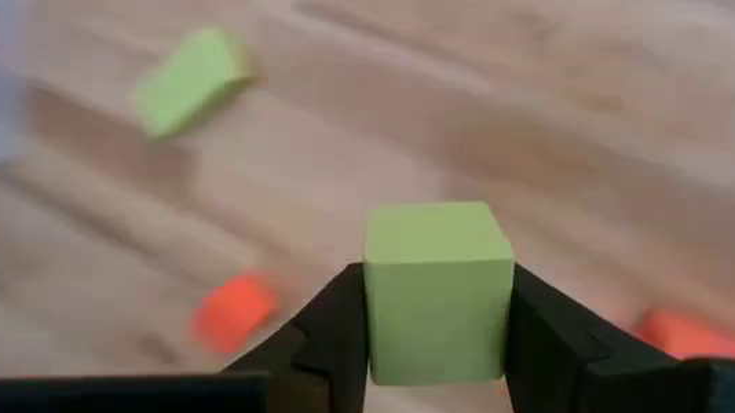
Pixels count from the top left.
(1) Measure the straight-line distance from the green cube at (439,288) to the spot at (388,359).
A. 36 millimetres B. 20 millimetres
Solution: B.
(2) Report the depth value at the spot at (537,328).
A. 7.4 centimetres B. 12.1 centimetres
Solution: A.
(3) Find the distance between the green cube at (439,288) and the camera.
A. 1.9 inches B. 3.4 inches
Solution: B.
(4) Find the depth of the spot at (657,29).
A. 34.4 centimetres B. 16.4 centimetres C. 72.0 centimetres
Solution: B.
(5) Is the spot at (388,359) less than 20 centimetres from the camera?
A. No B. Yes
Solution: B.
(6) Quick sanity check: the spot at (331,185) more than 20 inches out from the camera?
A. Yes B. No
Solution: B.
